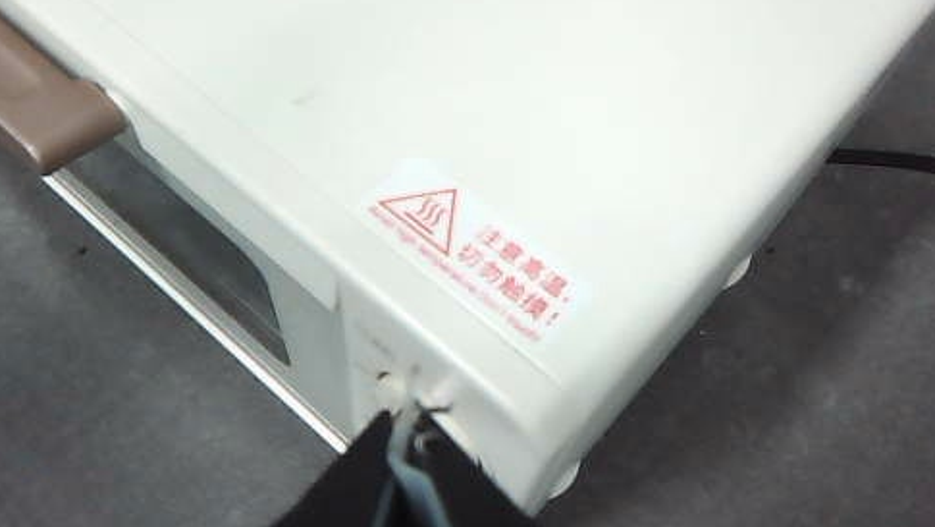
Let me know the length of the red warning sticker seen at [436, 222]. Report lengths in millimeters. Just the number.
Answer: 51
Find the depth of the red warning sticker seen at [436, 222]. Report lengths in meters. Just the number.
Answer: 0.197
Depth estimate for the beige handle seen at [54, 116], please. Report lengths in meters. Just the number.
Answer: 0.221
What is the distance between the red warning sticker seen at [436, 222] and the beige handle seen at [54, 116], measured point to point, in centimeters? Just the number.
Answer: 10.3
